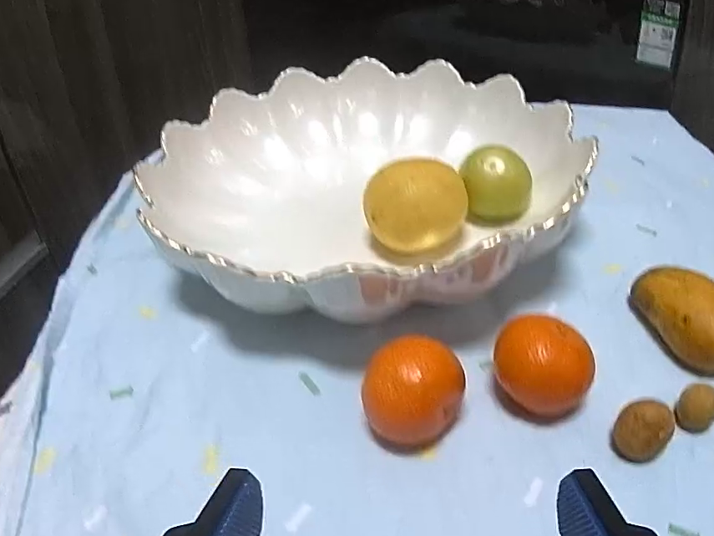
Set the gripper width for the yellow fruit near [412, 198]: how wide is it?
57 millimetres
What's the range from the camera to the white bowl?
344 millimetres
